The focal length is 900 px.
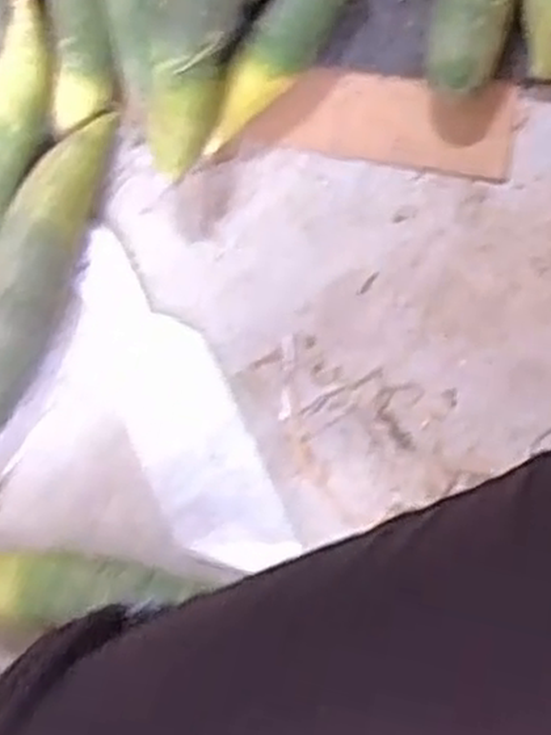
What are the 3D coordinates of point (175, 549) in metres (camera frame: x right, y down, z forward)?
(-0.071, 0.129, 0.700)

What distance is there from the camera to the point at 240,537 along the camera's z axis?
0.69 m

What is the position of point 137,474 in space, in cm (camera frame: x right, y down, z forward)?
(-10.2, 7.7, 71.8)

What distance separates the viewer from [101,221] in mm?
754

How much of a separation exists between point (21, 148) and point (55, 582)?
328 mm

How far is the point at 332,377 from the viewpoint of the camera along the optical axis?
0.70m

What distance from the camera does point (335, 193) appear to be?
0.72 meters

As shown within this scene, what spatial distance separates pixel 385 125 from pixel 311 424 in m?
0.25

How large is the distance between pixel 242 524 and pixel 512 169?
0.34 metres

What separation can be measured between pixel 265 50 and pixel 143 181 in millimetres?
156

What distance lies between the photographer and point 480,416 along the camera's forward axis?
2.208ft

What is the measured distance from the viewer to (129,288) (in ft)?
2.42

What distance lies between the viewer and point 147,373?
0.73 meters

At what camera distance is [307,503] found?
684 mm

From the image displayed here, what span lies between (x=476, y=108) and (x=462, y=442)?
10.61 inches

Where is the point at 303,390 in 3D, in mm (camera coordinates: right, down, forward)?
(23, 16, 702)

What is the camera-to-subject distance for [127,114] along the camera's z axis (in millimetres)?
756

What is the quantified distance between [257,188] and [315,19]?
0.14 metres
